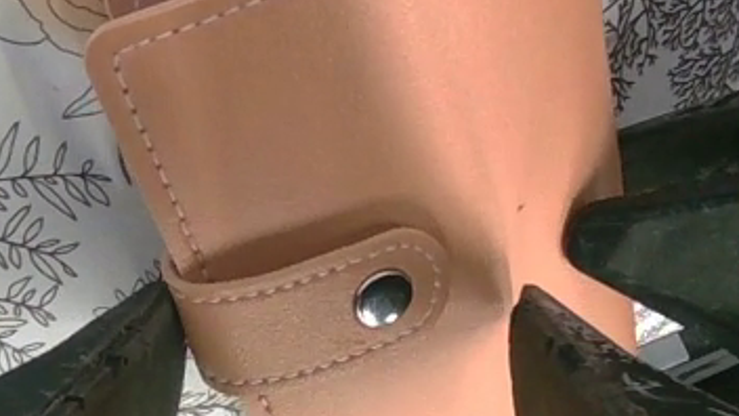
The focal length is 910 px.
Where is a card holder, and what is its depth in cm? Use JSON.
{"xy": [347, 66], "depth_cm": 12.1}
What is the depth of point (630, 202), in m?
0.143
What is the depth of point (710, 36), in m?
0.174
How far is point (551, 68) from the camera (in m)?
0.134
